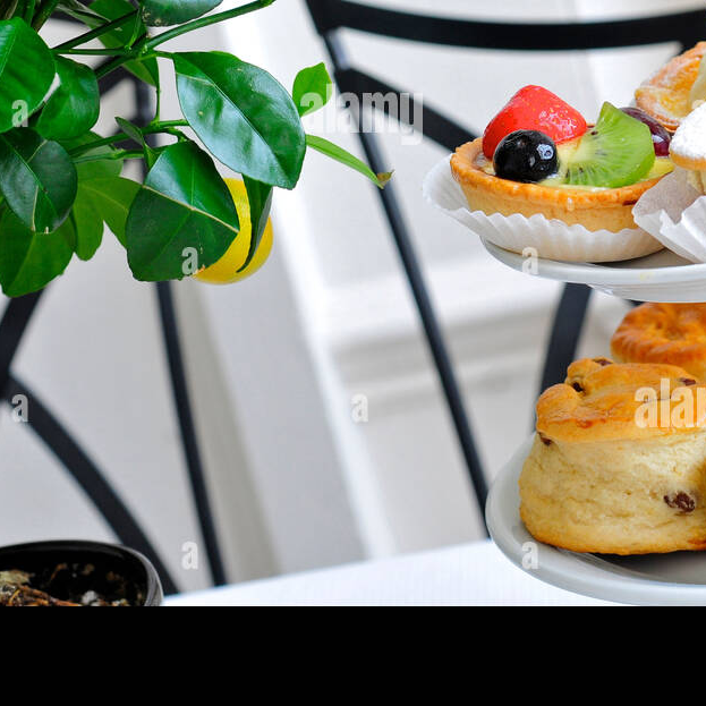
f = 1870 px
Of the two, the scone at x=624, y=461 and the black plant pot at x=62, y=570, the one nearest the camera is the scone.
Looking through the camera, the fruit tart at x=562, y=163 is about 59.4 cm away.
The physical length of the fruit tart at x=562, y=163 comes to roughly 6.9 cm.
